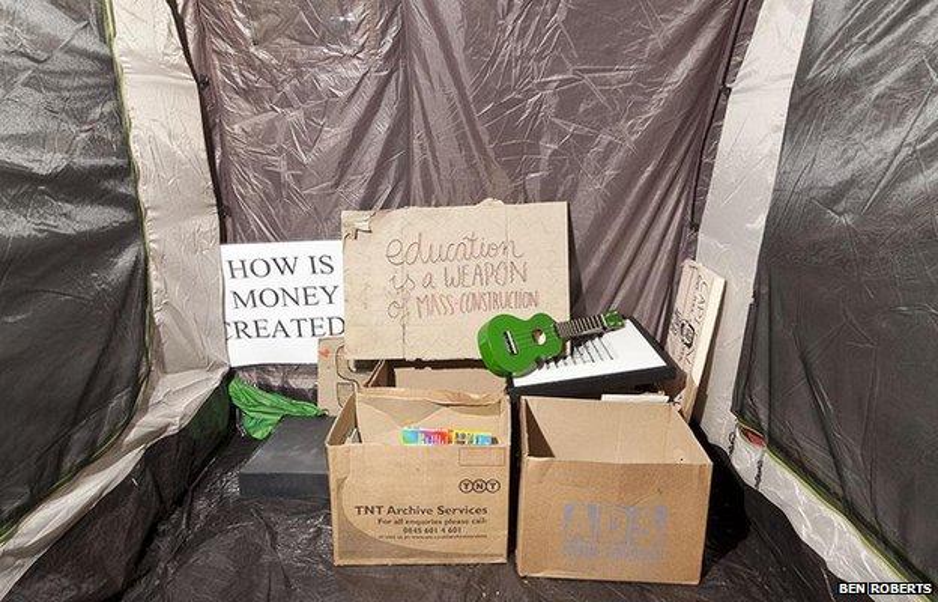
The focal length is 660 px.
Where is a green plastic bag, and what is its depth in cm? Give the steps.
Location: (265, 408)
Opposite edges: (232, 402), (325, 413)
Size in pixels = √((325 − 232)² + (413 − 402)²) = 94 px
Actual size ≈ 31.3 cm
Depth = focal length × actual size ÷ size in pixels = 660 × 31.3 ÷ 94 = 219.8 cm
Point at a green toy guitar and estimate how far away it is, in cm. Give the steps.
Location: (534, 339)
Opposite edges: (480, 352), (624, 319)
Size in pixels = √((624 − 480)² + (352 − 319)²) = 148 px
Actual size ≈ 42.6 cm
Depth = focal length × actual size ÷ size in pixels = 660 × 42.6 ÷ 148 = 190.0 cm
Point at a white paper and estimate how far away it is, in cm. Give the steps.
Location: (281, 300)
Opposite edges: (235, 364), (325, 241)
Size in pixels = √((325 − 235)² + (364 − 241)²) = 152 px
Actual size ≈ 49.9 cm
Depth = focal length × actual size ÷ size in pixels = 660 × 49.9 ÷ 152 = 216.7 cm
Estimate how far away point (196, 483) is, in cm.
197.1
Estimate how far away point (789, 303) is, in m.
1.602
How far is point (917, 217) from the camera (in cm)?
127.4
